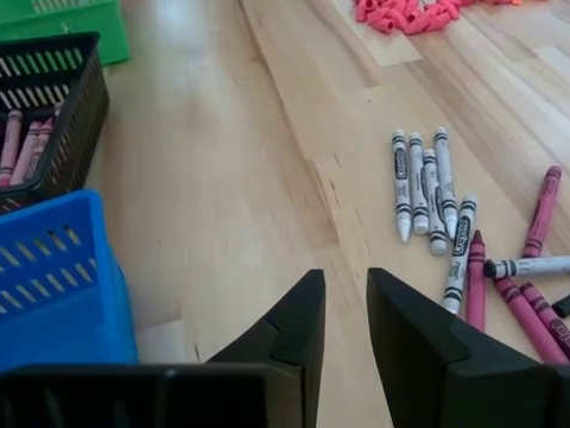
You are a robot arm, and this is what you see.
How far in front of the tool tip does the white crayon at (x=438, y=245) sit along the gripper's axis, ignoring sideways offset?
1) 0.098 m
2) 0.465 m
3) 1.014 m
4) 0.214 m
1
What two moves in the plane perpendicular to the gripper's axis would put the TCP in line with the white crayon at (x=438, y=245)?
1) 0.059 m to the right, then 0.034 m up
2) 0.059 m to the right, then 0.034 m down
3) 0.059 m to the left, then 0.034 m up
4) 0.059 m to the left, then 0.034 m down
2
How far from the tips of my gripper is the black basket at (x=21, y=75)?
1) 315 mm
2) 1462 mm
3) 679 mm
1
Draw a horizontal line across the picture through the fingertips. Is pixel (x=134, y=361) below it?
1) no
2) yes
2
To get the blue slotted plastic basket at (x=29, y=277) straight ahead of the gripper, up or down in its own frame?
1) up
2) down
2
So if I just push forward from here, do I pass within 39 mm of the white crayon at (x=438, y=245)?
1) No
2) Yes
1
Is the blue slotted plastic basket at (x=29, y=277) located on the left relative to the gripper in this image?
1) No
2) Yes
2
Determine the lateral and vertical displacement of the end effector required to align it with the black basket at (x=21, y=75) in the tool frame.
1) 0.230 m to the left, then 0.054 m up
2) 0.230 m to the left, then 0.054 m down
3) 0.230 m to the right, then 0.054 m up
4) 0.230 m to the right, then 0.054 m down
1
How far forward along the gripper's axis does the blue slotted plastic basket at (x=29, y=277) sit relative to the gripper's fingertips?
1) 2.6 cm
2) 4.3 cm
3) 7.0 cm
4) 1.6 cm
3
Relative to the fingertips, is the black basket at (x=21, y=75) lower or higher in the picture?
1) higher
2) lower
1
